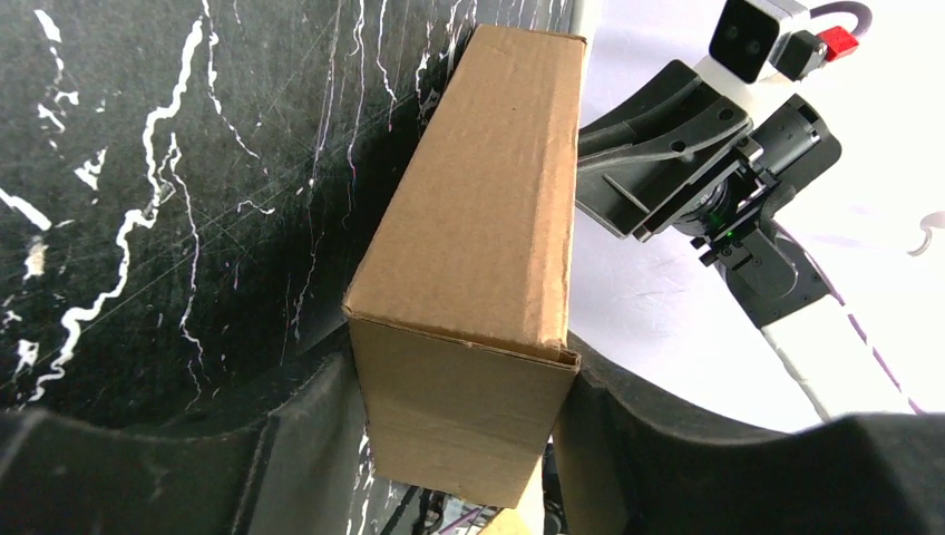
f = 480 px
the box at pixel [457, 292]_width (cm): 5.1
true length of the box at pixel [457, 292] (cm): 17.2
